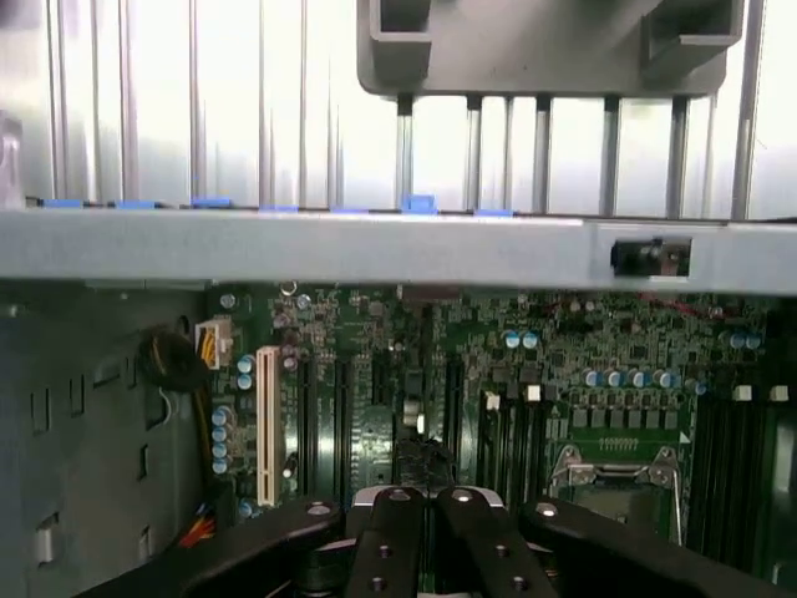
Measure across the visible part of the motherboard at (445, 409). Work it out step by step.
True size ≈ 27.4 cm
Opposite edges: (212, 402), (696, 418)
Apparent size = sqrt((696 - 212)^2 + (418 - 402)^2) = 484 px
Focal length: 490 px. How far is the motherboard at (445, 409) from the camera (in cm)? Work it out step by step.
Distance = focal length * true size / apparent size = 490 * 27.4 / 484 = 27.7 cm
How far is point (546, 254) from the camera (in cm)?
11.9
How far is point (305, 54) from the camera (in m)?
0.277
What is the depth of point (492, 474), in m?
0.277
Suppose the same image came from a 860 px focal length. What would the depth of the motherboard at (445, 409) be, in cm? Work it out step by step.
Distance = focal length * true size / apparent size = 860 * 27.4 / 484 = 48.7 cm
